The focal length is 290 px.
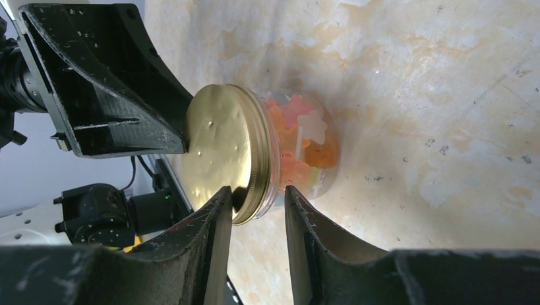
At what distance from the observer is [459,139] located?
12.3cm

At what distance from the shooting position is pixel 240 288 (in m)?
0.318

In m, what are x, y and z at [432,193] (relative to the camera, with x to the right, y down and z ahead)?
(0.077, 0.019, 0.135)

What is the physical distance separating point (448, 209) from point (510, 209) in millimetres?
23

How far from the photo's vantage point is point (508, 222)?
112 mm

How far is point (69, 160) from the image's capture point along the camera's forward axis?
0.644m

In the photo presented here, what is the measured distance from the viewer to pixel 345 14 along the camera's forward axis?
0.534 ft

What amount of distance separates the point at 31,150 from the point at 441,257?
0.763 m

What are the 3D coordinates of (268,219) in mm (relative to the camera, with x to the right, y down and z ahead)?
(-2, 60, 254)

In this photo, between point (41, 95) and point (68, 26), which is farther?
point (41, 95)

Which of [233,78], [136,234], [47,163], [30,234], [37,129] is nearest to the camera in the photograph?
[233,78]

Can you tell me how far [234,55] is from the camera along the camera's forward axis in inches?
10.54

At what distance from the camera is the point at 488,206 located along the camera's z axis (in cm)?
11.7

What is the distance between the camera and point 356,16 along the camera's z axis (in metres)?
0.157

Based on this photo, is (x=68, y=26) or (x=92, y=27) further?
(x=92, y=27)

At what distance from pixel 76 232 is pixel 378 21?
40.1cm

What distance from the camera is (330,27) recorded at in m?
0.173

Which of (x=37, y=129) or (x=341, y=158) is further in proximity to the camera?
(x=37, y=129)

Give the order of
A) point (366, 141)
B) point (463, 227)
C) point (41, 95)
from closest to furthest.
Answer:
point (463, 227), point (366, 141), point (41, 95)

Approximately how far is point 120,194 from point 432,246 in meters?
0.420

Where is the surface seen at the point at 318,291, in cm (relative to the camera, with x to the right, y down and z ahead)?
(1.1, 3.1, 6.3)

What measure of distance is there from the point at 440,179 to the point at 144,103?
0.172 m

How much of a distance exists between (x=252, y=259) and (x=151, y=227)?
0.694 ft
